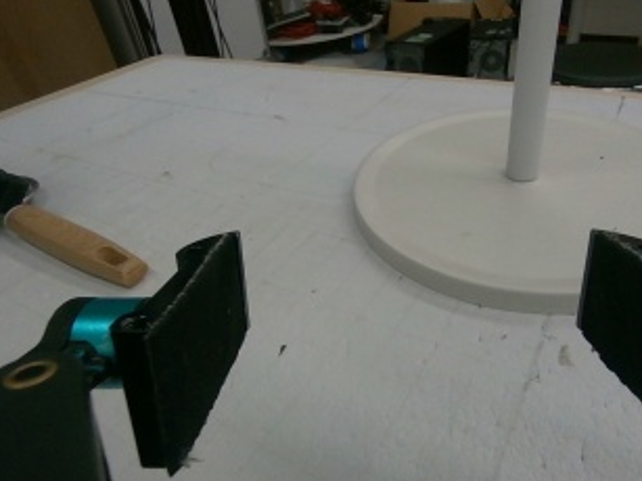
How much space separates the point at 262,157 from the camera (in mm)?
366

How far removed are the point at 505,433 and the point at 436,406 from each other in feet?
0.09

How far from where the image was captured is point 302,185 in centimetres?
32.1

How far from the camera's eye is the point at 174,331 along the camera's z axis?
0.228 feet

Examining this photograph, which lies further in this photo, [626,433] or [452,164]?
[452,164]

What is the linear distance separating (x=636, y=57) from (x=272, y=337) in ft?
3.96

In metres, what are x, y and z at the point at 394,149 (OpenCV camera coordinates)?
(0.052, -0.064, 0.316)

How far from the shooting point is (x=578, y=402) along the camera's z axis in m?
0.16

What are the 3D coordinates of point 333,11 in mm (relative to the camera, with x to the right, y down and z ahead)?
(78, -1365, 2702)

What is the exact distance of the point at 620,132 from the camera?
0.29 meters

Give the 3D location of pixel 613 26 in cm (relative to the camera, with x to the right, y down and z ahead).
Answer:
(107.0, -78.7, 155.4)

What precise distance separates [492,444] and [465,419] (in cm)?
1.3

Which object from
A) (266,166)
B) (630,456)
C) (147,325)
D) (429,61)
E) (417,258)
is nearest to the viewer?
(147,325)

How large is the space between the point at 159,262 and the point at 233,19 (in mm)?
2267

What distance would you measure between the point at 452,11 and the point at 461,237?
7.812ft

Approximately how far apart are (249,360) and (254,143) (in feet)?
0.76

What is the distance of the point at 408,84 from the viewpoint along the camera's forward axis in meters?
0.45

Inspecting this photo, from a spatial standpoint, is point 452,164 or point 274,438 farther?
point 452,164

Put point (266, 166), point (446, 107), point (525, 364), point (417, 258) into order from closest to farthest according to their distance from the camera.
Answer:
point (525, 364) < point (417, 258) < point (266, 166) < point (446, 107)

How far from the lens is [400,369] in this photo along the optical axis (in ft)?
0.61

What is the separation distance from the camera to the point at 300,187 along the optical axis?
318mm

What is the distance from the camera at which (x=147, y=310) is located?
0.07m

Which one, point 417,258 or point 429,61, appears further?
point 429,61
